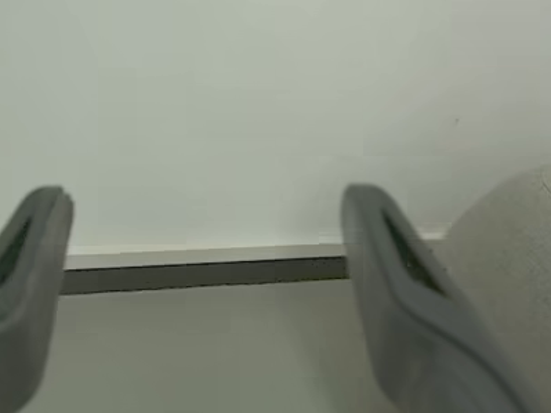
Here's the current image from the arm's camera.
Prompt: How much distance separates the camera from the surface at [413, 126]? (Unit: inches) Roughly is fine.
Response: Maybe 33 in.

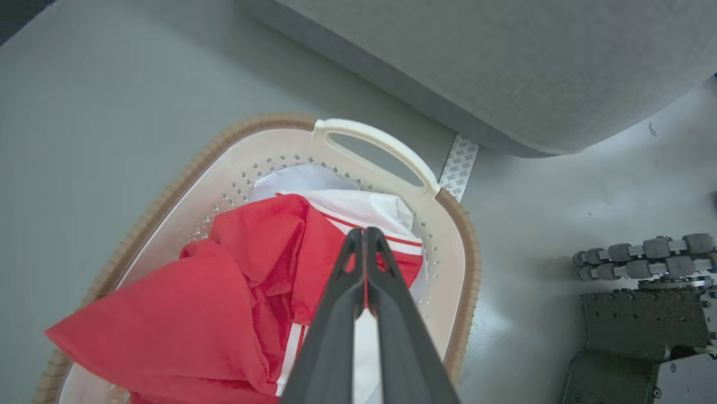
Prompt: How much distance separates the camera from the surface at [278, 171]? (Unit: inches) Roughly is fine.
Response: Maybe 10 in.

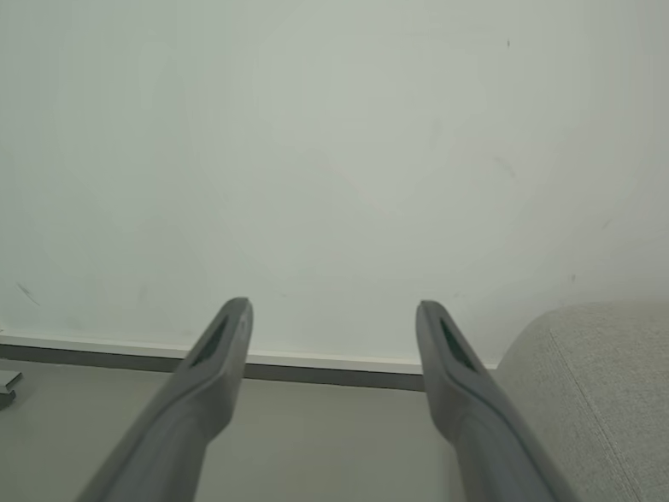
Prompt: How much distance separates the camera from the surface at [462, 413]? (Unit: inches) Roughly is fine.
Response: Maybe 3 in.

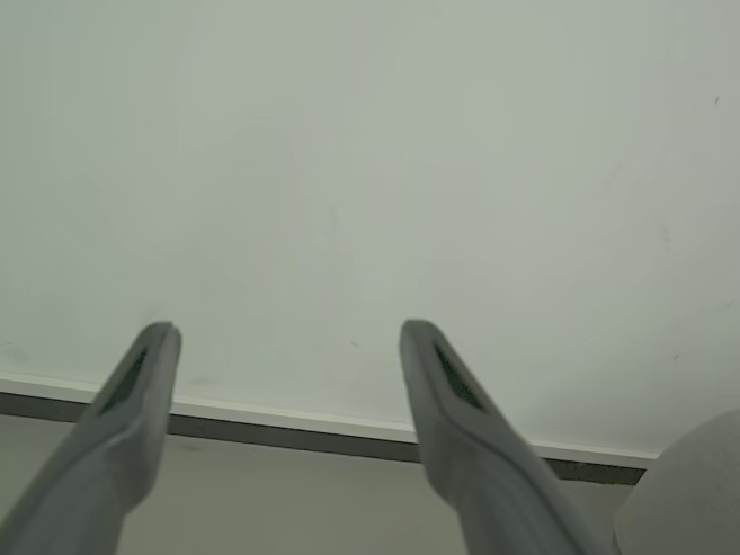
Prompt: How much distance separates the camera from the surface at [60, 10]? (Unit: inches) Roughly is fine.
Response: Maybe 20 in.

